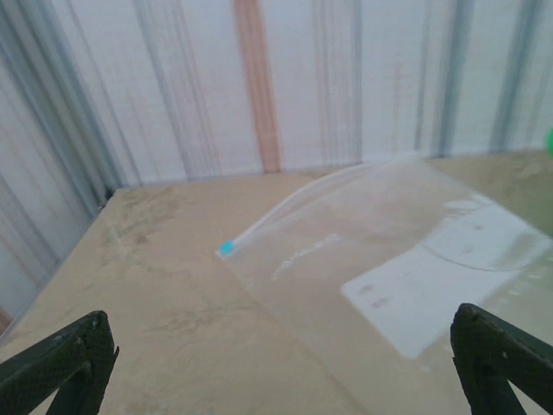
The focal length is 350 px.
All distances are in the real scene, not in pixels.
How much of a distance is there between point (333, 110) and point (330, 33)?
106mm

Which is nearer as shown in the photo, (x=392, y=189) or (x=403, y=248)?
(x=403, y=248)

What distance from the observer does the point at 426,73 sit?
18.80 inches

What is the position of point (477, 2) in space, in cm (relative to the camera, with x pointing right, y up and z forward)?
(24.7, 25.2, 42.6)

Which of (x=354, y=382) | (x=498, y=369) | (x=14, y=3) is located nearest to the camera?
(x=498, y=369)

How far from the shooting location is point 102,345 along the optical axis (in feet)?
0.295

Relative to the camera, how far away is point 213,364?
0.294 metres

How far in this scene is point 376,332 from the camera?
0.978 feet

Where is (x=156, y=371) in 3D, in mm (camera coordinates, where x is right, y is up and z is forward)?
(-100, -137, 295)

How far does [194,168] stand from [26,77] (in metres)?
0.257

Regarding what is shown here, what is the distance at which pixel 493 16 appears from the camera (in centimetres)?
43.4

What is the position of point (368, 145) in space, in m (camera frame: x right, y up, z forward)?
(0.142, 0.096, 0.543)

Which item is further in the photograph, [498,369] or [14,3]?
[14,3]

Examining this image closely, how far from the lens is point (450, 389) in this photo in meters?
0.253

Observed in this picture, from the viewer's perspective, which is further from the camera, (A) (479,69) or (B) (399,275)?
(A) (479,69)

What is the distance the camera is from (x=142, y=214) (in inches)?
19.50

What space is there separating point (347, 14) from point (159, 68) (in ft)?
0.870

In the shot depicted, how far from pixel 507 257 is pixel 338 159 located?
10.99 inches

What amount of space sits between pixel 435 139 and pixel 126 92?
46.7cm

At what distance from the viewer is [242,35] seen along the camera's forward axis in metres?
0.463

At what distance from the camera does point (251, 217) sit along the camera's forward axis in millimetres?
455

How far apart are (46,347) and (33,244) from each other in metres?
0.485

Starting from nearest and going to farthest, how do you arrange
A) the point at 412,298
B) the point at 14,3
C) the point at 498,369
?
the point at 498,369
the point at 412,298
the point at 14,3
